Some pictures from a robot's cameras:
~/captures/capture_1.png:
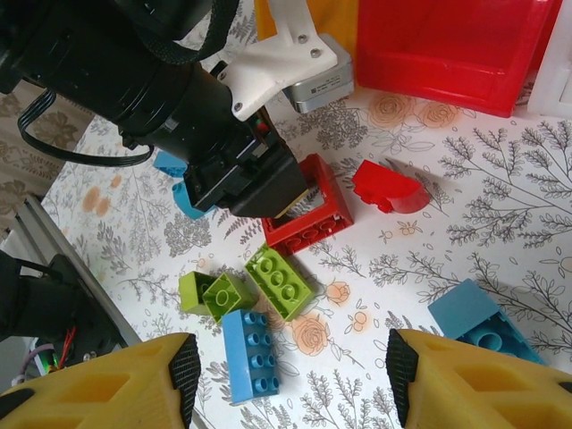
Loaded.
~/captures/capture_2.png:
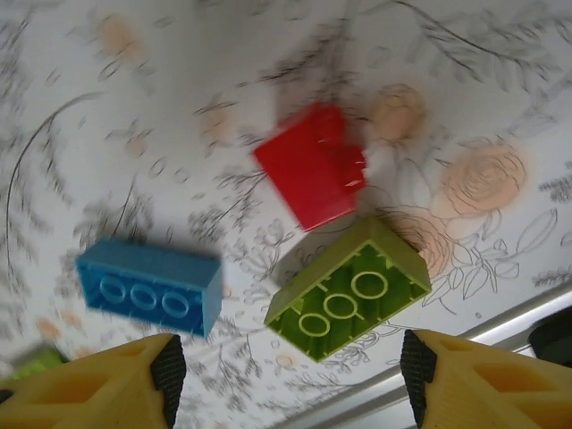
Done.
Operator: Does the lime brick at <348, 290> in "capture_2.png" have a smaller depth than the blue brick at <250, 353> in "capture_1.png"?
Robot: Yep
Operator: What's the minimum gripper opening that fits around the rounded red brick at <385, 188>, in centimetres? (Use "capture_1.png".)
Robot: 3.0cm
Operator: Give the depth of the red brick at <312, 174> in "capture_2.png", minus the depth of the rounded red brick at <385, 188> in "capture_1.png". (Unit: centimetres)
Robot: -13.7cm
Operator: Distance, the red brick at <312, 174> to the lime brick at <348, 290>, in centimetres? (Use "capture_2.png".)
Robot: 5.5cm
